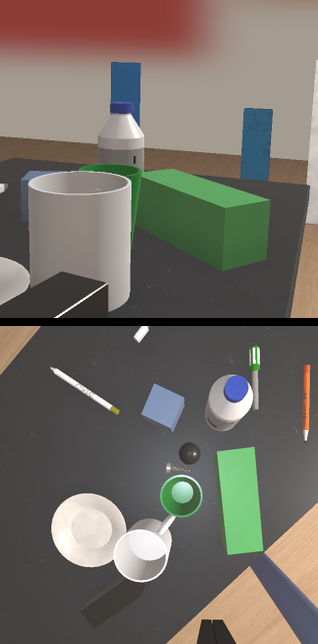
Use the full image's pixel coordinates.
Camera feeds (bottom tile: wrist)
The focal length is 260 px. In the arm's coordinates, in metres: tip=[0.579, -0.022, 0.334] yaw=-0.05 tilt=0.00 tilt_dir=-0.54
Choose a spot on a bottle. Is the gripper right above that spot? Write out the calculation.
Bottle: pixel (228, 402)
Going straight down, the gripper lands at: (194, 519)
Gap right in the image ≈ 0.039 m
Gap up in the image ≈ 0.183 m
Image right, in the arm's axes = (cos(yaw), sin(yaw)) = (cos(-0.05), sin(-0.05)) = (0.999, -0.050)
Image up, in the arm's axes = (-sin(yaw), cos(yaw)) = (0.050, 0.999)
Move = gap right · image right + gap up · image up = 0.039 · (0.999, -0.050) + 0.183 · (0.050, 0.999) = (0.048, 0.181) m
New position = tip + move = (0.579, -0.022) + (0.048, 0.181) = (0.627, 0.159) m
Distance to move = √(0.048² + 0.181²) = 0.187 m
Lined up (within 0.02 m)? 0.187 ≥ 0.02, so no
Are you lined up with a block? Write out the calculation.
Block: pixel (238, 500)
Going straight down, the gripper lands at: (194, 519)
Gap right in the image ≈ 0.069 m
Gap up in the image ≈ 0.044 m
Image right, in the arm's axes = (cos(yaw), sin(yaw)) = (cos(-0.05), sin(-0.05)) = (0.999, -0.050)
Image up, in the arm's axes = (-sin(yaw), cos(yaw)) = (0.050, 0.999)
Move = gap right · image right + gap up · image up = 0.069 · (0.999, -0.050) + 0.044 · (0.050, 0.999) = (0.071, 0.041) m
New position = tip + move = (0.579, -0.022) + (0.071, 0.041) = (0.650, 0.019) m
Distance to move = √(0.071² + 0.041²) = 0.082 m
Lined up (within 0.02 m)? 0.082 ≥ 0.02, so no
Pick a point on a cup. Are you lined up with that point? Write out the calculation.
Cup: pixel (181, 495)
Going straight down, the gripper lands at: (194, 519)
Gap right in the image ≈ -0.026 m
Gap up in the image ≈ 0.046 m
Image right, in the arm's axes = (cos(yaw), sin(yaw)) = (cos(-0.05), sin(-0.05)) = (0.999, -0.050)
Image up, in the arm's axes = (-sin(yaw), cos(yaw)) = (0.050, 0.999)
Move = gap right · image right + gap up · image up = -0.026 · (0.999, -0.050) + 0.046 · (0.050, 0.999) = (-0.024, 0.047) m
New position = tip + move = (0.579, -0.022) + (-0.024, 0.047) = (0.555, 0.025) m
Distance to move = √((-0.024)² + 0.047²) = 0.053 m
Lined up (within 0.02 m)? 0.053 ≥ 0.02, so no
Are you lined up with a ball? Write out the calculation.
Ball: pixel (189, 453)
Going straight down, the gripper lands at: (194, 519)
Gap right in the image ≈ -0.013 m
Gap up in the image ≈ 0.121 m
Image right, in the arm's axes = (cos(yaw), sin(yaw)) = (cos(-0.05), sin(-0.05)) = (0.999, -0.050)
Image up, in the arm's axes = (-sin(yaw), cos(yaw)) = (0.050, 0.999)
Move = gap right · image right + gap up · image up = -0.013 · (0.999, -0.050) + 0.121 · (0.050, 0.999) = (-0.007, 0.122) m
New position = tip + move = (0.579, -0.022) + (-0.007, 0.122) = (0.572, 0.100) m
Distance to move = √((-0.007)² + 0.122²) = 0.122 m
Lined up (within 0.02 m)? 0.122 ≥ 0.02, so no
